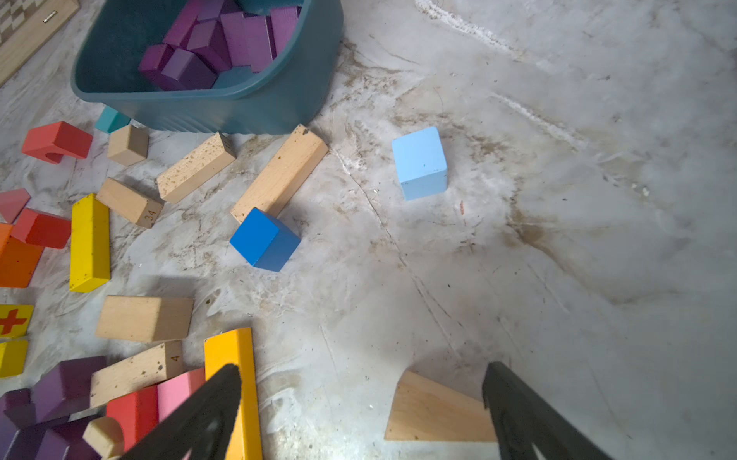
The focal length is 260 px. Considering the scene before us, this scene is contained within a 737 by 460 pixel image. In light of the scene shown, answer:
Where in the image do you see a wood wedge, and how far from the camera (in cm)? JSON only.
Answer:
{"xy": [431, 412], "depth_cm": 12.5}

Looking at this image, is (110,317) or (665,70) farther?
(110,317)

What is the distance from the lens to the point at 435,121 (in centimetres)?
19.6

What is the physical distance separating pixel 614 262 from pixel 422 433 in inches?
5.26

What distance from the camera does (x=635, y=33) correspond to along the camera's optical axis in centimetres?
17.4

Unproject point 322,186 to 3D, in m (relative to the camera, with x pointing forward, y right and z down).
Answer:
(0.208, -0.038, -0.032)

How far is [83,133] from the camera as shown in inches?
11.98

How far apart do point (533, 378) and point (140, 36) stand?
17.15 inches

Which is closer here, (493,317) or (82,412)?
(493,317)

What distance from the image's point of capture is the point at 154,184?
26.1cm

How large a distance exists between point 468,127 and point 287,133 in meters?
0.148

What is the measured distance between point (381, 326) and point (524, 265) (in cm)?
9.4

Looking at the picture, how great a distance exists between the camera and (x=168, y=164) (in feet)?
0.862

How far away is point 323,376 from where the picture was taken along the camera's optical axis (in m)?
0.171

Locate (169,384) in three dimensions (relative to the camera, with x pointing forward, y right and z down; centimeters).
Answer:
(18.1, -14.1, 10.2)

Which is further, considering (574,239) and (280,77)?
(280,77)

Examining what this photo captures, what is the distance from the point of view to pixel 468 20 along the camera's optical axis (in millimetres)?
211

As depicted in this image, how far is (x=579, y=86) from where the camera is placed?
175 mm
